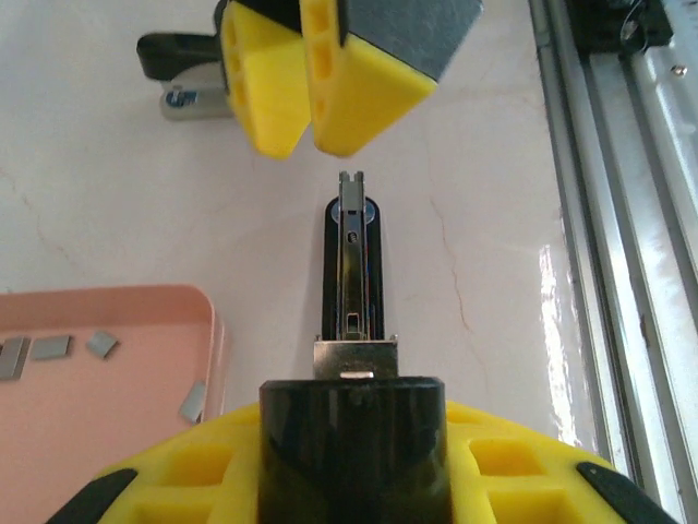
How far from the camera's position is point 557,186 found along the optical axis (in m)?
0.293

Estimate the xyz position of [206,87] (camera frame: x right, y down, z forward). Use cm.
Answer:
(-11.7, -14.2, 35.0)

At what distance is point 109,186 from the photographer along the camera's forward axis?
1.078 feet

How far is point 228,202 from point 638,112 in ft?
1.014

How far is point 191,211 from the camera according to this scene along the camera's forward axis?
12.20 inches

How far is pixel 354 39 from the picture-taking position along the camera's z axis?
4.66 inches

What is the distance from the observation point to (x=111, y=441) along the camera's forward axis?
24.0 cm

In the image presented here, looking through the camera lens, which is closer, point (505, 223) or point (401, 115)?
point (401, 115)

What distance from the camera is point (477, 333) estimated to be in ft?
0.822

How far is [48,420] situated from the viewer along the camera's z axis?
24.8 centimetres

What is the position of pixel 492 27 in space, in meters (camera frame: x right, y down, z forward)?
(0.124, -0.203, 0.369)

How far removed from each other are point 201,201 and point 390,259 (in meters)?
0.146

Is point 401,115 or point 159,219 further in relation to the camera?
point 159,219

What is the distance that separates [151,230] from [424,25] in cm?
24.7

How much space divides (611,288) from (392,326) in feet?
0.438

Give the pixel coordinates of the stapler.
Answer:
(351, 273)

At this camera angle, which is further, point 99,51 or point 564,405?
point 99,51

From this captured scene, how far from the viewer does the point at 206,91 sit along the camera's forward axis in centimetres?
34.9
